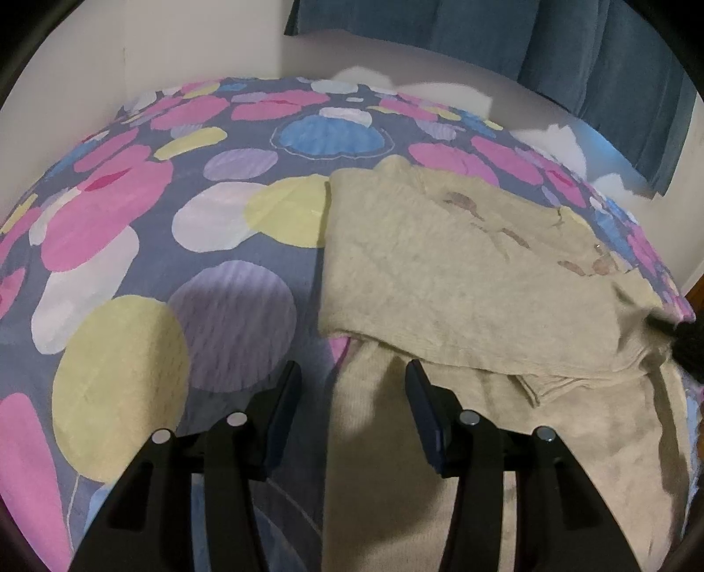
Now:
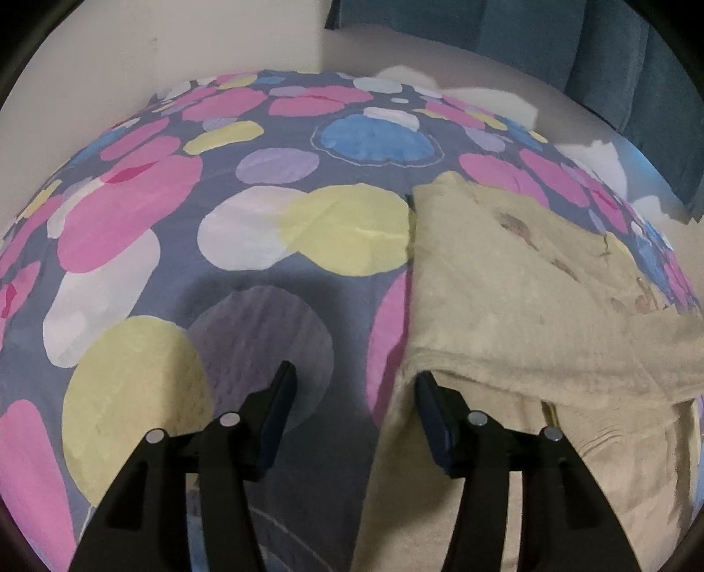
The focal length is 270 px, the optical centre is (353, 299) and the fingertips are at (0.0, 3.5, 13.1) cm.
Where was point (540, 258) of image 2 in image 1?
[486, 227]
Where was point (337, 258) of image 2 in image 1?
[295, 234]
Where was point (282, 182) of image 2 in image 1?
[245, 178]
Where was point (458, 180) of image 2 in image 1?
[402, 165]
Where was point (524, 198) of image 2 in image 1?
[471, 178]
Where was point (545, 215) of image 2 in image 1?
[493, 192]
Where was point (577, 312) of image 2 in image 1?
[525, 270]
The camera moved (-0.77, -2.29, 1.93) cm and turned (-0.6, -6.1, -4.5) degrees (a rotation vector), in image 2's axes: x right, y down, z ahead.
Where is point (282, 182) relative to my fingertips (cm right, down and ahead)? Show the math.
Same point in image 1: (245, 178)
Lens distortion: too large to triangulate
Depth by eye ≈ 19.7 cm
Right of the camera ≈ -5.7 cm
Down from the camera ≈ -9.3 cm
Offset = (right, down, depth) − fingertips = (-5.7, -9.3, 19.7) − (0.0, 3.5, 13.1) = (-5.7, -12.8, 6.6) cm
Between the fingers? no
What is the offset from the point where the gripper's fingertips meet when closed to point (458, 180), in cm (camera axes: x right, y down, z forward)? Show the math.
Same point in image 1: (402, 165)
Lens distortion: noticeable, but triangulation still works here
With the camera's turn undone = (402, 165) rotated by (0.6, 6.1, 4.5) degrees = (444, 163)
Disparity in y = 163 − 180 = -17 px
Pixels from centre = 163 − 299 = -136 px
Depth = (focal length × move down − pixels from centre × move ahead) / disparity = (270 × (-2.29) − (-136) × 1.93) / (-17) = (-618.3 − (-262.48)) / (-17) = -355.82 / (-17) = 20.9 cm
Right of the camera ≈ 9.3 cm
Down from the camera ≈ -10.5 cm
Offset = (right, down, depth) − fingertips = (9.3, -10.5, 20.9) − (0.0, 3.5, 13.1) = (9.3, -14.0, 7.8) cm
Between the fingers? no
